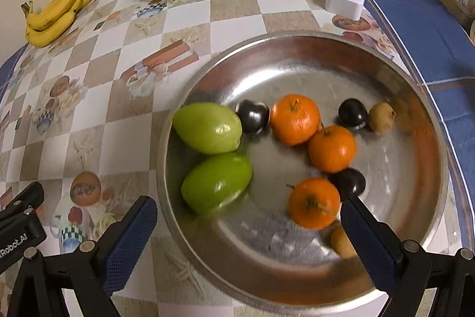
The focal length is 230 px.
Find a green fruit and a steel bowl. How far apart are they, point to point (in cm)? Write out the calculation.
Green fruit: pixel (218, 181), depth ≈ 15.3 cm
Steel bowl: pixel (274, 265), depth ≈ 14.9 cm
Difference across the image ≈ 7.6 cm
Depth difference = 15.3 - 14.9 = 0.4 cm
Straight-line distance = sqrt(difference across the image^2 + depth difference^2) = sqrt(7.6^2 + 0.4^2) = 7.6 cm
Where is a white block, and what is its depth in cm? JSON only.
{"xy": [346, 5], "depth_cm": 22.9}
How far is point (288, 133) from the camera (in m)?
0.165
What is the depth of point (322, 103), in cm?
19.7
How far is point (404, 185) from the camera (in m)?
0.155
